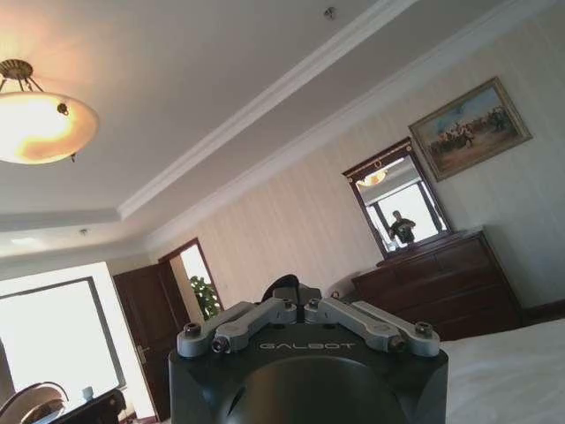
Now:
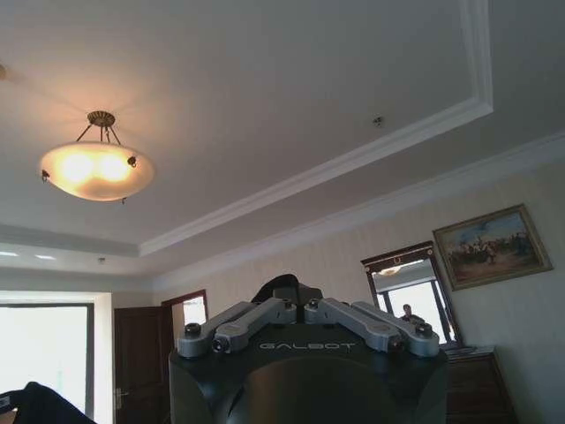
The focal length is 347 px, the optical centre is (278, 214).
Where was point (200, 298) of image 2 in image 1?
[195, 246]
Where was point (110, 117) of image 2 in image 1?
[25, 65]
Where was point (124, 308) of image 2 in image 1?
[122, 273]
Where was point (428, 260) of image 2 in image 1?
[408, 157]
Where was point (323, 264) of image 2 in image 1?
[306, 185]
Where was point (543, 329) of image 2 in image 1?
[527, 199]
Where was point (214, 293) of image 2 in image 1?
[206, 239]
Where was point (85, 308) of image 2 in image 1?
[85, 283]
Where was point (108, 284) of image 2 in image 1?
[99, 254]
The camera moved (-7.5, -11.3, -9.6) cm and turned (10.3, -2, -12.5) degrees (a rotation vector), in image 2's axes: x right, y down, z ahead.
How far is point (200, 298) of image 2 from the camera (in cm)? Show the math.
In image 1: (195, 246)
Lens distortion: small
Corrected for the turn = (195, 246) rotated by (-10.3, 2, 12.5) degrees = (194, 292)
Shift in x = 194 − 200 = -6 px, too small to triangulate
Depth by eye ≈ 498.6 cm
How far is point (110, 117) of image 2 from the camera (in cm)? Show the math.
In image 1: (25, 65)
Lens distortion: small
Corrected for the turn = (25, 65) rotated by (-10.3, 2, 12.5) degrees = (87, 92)
Shift in y = 92 − 117 = -25 px
Pixels from centre = 92 − 214 = -122 px
Depth = (focal length × move down − pixels from centre × move ahead) ÷ shift = (347 × (-11.3) − (-122) × (-9.6)) ÷ (-25) = (-3921.1 − 1171.2) ÷ (-25) = -5092.3 ÷ (-25) = 203.7 cm
